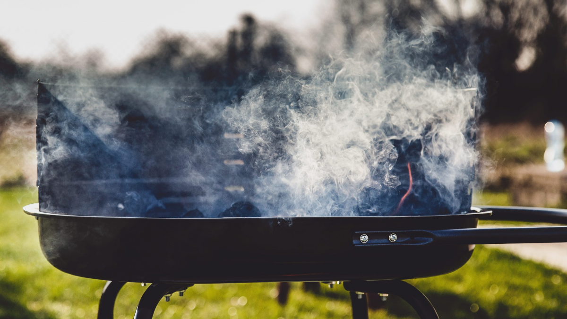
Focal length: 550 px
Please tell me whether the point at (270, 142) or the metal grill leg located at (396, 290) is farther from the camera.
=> The point at (270, 142)
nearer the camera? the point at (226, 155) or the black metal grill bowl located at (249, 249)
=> The black metal grill bowl located at (249, 249)
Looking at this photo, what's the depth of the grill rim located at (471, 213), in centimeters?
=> About 53.5 cm
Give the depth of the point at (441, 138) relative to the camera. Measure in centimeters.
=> About 61.4 cm
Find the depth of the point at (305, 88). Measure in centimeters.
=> About 65.0 cm
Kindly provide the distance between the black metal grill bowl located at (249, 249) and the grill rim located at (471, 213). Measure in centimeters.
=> About 22.2 cm
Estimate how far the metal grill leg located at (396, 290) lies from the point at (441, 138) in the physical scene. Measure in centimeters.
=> About 17.8 cm
